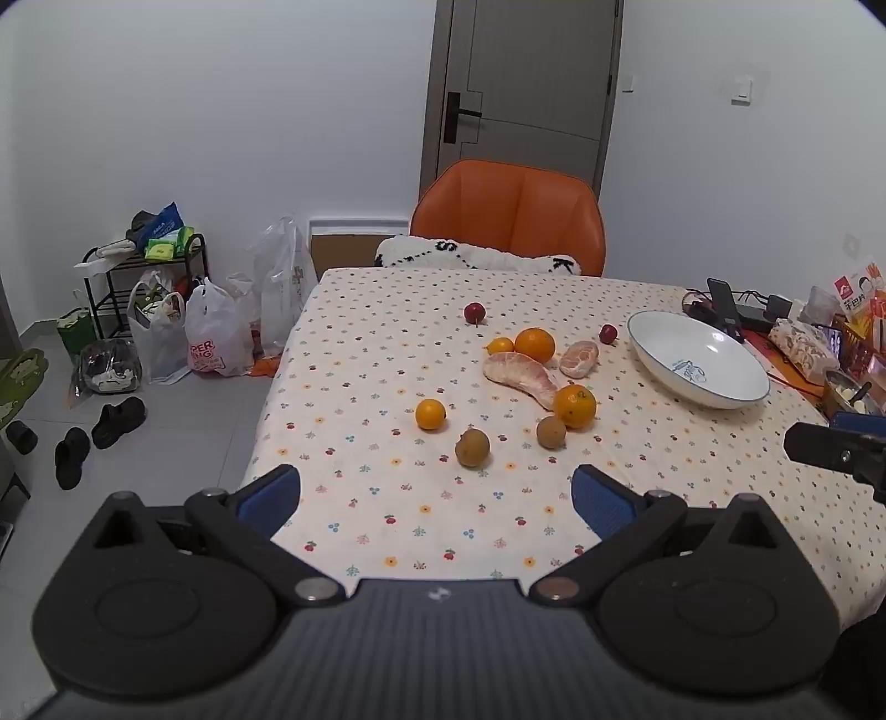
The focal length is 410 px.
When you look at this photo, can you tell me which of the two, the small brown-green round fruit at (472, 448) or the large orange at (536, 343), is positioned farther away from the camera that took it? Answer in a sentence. The large orange is further away.
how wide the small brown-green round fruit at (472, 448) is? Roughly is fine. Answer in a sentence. I'd estimate 3 centimeters.
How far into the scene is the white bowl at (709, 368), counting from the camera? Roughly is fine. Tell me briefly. 47 centimeters.
